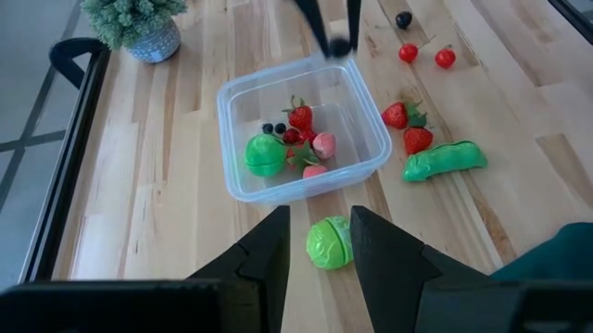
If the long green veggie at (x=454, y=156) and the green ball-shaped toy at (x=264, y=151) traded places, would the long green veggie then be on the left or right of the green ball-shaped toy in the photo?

left

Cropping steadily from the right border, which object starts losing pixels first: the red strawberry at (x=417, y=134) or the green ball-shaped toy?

the red strawberry

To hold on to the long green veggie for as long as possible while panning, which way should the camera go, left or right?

right

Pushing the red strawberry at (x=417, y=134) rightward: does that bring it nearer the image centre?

no

